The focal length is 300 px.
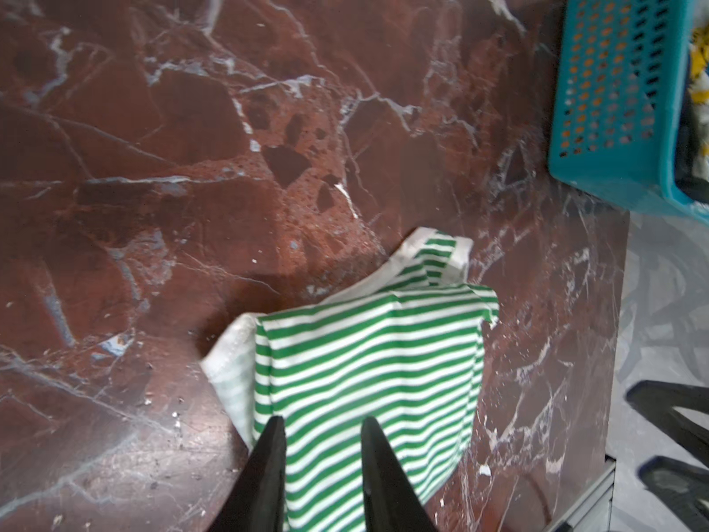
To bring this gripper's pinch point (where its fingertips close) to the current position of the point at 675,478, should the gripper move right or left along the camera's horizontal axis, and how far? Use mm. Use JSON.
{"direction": "right", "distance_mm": 136}

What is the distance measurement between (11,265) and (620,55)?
18.63 inches

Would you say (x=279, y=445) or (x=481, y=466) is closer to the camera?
(x=279, y=445)

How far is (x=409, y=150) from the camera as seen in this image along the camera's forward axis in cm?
24.0

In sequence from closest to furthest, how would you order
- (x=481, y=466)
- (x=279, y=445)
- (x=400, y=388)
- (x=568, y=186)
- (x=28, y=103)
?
(x=279, y=445)
(x=28, y=103)
(x=400, y=388)
(x=481, y=466)
(x=568, y=186)

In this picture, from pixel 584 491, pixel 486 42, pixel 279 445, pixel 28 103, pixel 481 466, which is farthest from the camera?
pixel 584 491

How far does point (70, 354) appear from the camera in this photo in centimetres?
12.5

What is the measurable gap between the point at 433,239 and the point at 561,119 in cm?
23.6

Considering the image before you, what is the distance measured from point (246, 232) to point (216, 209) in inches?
0.80

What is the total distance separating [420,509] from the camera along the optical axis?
6.3 cm

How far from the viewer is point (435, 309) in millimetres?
204

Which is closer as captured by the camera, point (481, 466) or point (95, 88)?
point (95, 88)

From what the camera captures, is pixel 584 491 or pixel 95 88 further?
pixel 584 491

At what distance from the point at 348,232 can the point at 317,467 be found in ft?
0.446

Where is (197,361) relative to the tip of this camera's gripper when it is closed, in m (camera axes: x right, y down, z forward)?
(-0.078, -0.001, 0.065)

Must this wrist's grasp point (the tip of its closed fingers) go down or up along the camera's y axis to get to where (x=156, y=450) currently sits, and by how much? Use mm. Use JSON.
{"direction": "down", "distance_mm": 41}

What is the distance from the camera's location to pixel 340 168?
0.667ft

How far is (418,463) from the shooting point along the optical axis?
20.7cm

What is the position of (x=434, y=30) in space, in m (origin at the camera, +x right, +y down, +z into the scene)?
(0.063, -0.175, 0.244)

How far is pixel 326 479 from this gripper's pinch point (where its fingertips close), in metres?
0.098

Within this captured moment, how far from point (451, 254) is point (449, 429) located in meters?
0.124

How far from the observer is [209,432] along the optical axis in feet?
0.544

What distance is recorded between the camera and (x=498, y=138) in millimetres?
309

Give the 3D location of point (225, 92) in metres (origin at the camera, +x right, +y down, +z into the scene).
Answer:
(-0.070, -0.088, 0.155)

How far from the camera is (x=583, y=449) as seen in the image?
0.532 metres

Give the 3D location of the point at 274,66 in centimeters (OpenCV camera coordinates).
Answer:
(-4.7, -10.9, 17.0)

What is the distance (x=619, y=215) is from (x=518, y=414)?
368 millimetres
